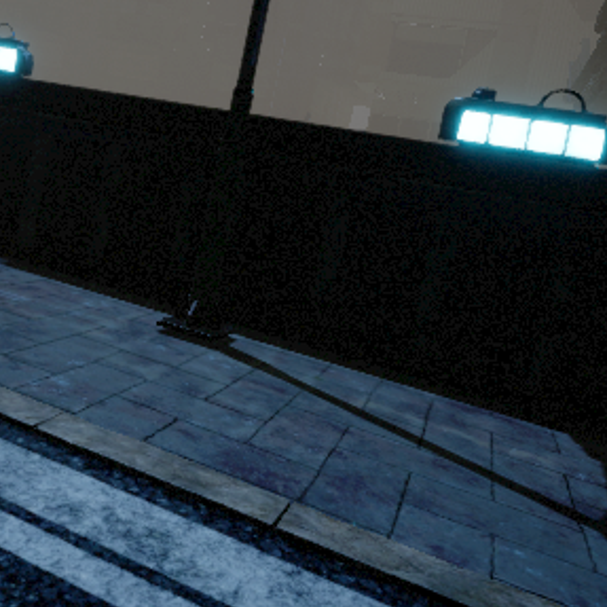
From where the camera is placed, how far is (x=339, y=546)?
2.99m

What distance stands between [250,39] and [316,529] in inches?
152

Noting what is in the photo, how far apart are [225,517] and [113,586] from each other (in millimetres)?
751

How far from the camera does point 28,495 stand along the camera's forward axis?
8.91 feet

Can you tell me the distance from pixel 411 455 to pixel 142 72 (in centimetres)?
6884

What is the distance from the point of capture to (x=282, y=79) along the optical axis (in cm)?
6288

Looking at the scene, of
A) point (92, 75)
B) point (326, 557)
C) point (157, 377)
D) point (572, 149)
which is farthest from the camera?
point (92, 75)

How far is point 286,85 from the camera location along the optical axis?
62.9 meters

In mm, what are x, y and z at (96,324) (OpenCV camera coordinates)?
(-1698, 163, 5358)

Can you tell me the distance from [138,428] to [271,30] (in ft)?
206

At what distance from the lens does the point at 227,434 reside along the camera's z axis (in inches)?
153

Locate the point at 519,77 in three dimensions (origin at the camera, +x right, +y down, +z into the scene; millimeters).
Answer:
(17657, -19305, 58423)

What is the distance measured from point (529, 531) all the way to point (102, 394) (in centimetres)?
232

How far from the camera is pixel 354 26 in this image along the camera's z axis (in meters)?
64.5

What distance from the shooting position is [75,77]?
224 feet

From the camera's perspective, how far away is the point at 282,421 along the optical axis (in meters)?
4.29

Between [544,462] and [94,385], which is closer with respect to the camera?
[94,385]

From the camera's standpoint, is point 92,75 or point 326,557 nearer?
point 326,557

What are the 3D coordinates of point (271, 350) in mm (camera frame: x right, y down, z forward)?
(-316, 365, 5921)

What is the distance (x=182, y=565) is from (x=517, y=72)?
204ft

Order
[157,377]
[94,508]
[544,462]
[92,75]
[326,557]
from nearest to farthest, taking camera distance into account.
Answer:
[94,508] < [326,557] < [157,377] < [544,462] < [92,75]

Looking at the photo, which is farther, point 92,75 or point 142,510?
point 92,75

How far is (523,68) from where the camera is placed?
191ft
